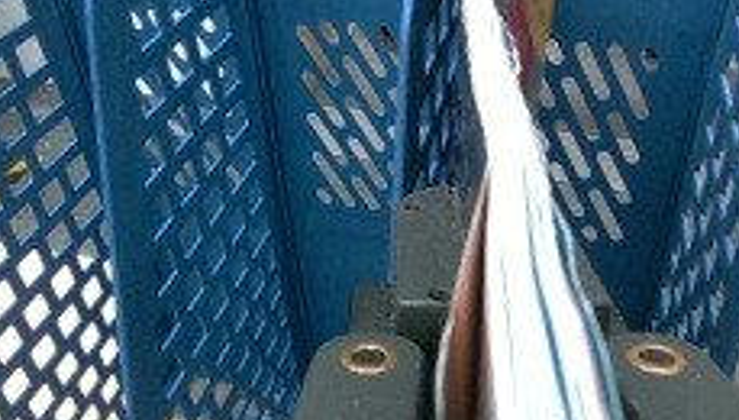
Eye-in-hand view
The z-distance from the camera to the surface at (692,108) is 23.3 cm.
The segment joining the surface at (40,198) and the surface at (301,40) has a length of 12.3 cm.
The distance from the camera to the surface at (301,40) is 26.4 cm.
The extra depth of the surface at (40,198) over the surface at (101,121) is 9.7 cm.
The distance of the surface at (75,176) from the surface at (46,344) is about 7.4 cm.
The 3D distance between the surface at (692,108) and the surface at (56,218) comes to 25.1 cm.
